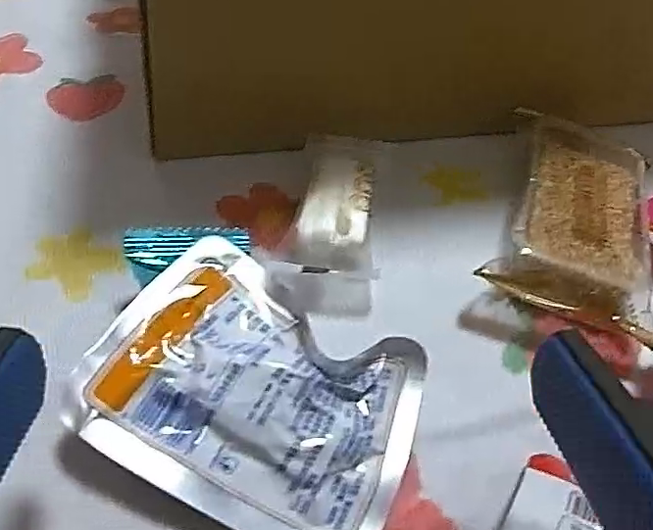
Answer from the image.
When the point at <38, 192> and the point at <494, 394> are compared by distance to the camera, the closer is the point at <494, 394>.
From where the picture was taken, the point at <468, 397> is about 6.6 inches away.
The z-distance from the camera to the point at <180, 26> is 6.9 inches.
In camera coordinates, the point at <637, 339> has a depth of 7.1 inches.
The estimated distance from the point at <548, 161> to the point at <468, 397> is 3.8 inches.
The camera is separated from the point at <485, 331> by 7.2 inches.
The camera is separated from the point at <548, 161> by 8.4 inches.
